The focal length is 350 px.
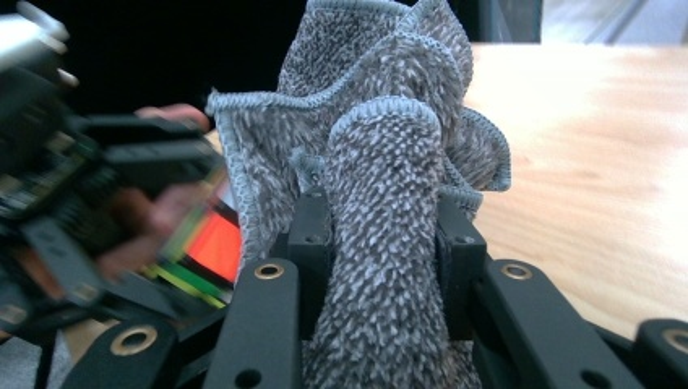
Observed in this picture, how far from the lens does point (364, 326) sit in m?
0.069

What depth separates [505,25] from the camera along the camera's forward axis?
1.632 metres

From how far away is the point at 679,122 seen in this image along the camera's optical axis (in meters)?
0.284

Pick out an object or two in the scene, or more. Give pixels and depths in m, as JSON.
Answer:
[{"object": "cloth", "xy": [382, 243], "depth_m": 0.076}]

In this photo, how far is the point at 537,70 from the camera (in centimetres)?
41.1

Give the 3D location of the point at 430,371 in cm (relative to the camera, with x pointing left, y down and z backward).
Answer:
(-1.7, 3.4, -6.7)

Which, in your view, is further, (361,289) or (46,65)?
(46,65)

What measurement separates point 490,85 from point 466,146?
1.056ft

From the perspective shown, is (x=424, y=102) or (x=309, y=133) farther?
(x=309, y=133)

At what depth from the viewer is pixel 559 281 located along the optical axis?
0.682 feet

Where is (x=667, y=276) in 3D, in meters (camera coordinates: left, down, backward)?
(-0.179, 0.045, -0.194)

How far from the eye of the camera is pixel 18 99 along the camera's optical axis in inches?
5.17

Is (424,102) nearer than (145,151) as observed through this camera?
Yes

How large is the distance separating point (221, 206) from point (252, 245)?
0.036 m

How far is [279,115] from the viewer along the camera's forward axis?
124 millimetres

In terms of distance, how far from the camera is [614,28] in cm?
149.3

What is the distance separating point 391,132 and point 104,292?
0.113m
